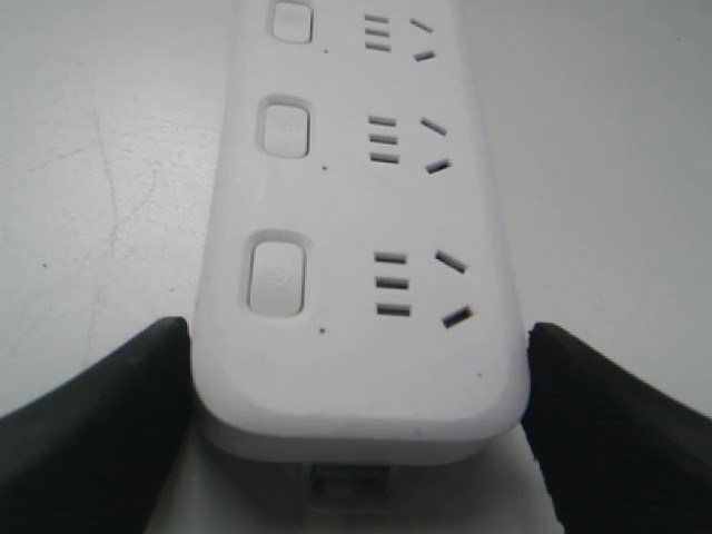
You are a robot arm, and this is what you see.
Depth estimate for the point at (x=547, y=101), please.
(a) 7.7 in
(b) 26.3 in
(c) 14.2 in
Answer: (a) 7.7 in
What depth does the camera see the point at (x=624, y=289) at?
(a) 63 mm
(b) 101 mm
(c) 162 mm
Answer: (c) 162 mm
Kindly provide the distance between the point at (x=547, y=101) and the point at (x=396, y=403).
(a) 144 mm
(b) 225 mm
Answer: (a) 144 mm
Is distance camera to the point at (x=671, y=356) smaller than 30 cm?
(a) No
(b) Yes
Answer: (b) Yes
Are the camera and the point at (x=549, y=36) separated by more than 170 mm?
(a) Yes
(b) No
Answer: (a) Yes
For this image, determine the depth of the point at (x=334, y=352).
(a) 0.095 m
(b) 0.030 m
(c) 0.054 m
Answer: (a) 0.095 m
